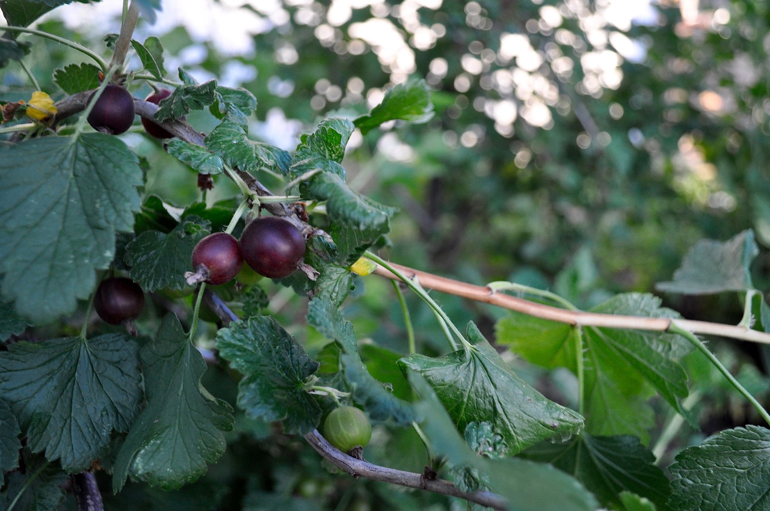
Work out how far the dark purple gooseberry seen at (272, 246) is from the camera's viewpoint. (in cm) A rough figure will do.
14 centimeters from the camera.
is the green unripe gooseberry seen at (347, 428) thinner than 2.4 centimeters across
yes
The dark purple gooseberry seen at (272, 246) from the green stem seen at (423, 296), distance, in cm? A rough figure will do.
About 4 centimeters, straight-line.
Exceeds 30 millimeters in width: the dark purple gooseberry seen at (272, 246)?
no
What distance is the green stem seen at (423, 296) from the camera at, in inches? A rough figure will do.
The camera is 6 inches from the green stem seen at (423, 296).
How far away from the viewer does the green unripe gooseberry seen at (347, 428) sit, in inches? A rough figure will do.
6 inches.
